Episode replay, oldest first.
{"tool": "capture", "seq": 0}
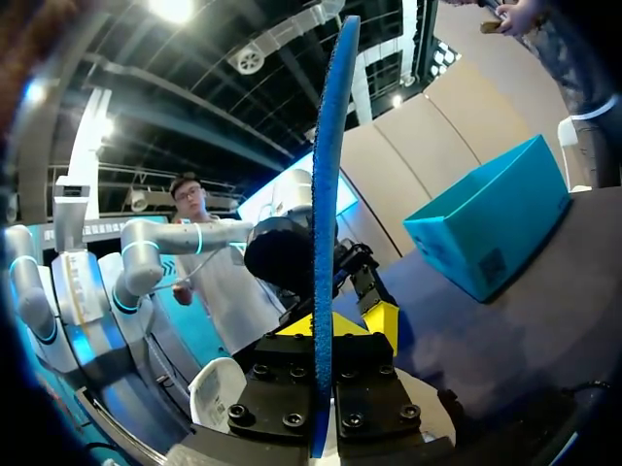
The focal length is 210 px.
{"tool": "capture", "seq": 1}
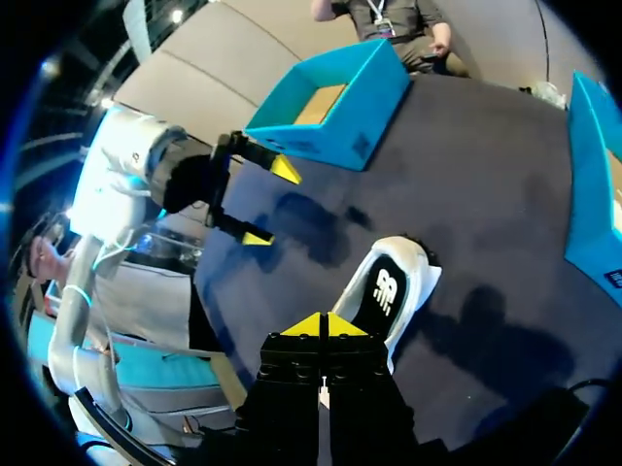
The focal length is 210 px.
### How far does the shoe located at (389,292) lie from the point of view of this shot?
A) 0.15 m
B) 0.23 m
B)

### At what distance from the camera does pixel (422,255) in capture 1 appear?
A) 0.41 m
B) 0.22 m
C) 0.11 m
B)

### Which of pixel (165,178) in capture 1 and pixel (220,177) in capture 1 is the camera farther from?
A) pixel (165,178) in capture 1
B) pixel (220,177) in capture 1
B)

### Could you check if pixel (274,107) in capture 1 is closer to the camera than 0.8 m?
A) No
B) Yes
B)

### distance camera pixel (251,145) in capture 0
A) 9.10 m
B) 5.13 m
B)

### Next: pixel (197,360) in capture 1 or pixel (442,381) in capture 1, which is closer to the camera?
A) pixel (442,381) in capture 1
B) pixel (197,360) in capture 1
A)

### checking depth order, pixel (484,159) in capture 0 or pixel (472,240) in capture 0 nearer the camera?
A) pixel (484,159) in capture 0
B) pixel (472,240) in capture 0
B)

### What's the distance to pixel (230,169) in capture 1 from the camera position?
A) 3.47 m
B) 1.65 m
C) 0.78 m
B)

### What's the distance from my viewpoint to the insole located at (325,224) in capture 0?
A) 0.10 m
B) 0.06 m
B)

